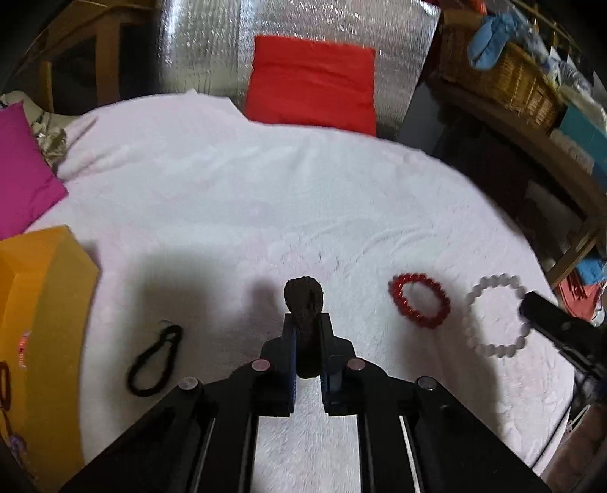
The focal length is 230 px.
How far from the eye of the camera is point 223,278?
188 millimetres

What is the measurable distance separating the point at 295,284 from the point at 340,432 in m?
0.105

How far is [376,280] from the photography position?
8.21 inches

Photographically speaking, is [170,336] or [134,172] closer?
[170,336]

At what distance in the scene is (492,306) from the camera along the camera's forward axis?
0.218m

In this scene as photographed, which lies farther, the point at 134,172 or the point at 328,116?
the point at 328,116

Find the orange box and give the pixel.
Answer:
(42,303)

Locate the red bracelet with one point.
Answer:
[419,305]

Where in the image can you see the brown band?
(304, 303)

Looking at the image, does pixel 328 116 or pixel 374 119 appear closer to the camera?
pixel 328 116

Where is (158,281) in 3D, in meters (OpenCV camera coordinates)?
(-0.127, 0.019, 0.175)

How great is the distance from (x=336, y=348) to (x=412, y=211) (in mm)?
275

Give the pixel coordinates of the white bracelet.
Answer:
[493,315]

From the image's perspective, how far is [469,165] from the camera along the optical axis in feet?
2.418

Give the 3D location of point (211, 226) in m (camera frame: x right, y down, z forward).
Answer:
(-0.093, -0.034, 0.222)

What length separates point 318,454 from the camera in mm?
111

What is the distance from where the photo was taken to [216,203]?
0.247 m

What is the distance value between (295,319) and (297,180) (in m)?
0.231

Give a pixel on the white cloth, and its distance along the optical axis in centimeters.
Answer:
(266, 197), 26.5 centimeters

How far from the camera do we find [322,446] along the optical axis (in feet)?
0.379

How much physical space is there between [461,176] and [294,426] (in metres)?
0.654

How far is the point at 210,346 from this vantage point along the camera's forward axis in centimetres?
15.2
